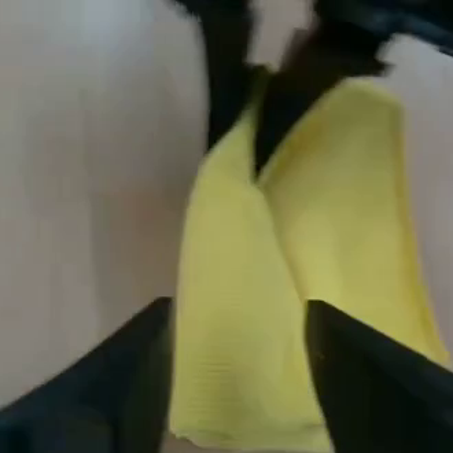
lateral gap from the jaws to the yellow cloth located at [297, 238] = right: 0.032 meters
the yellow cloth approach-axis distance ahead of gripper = 0.085 meters
